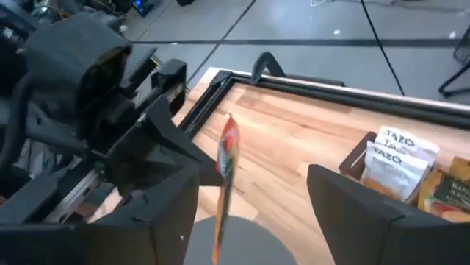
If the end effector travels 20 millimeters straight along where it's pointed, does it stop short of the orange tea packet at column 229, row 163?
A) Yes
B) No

A

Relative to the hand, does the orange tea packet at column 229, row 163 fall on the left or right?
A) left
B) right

A

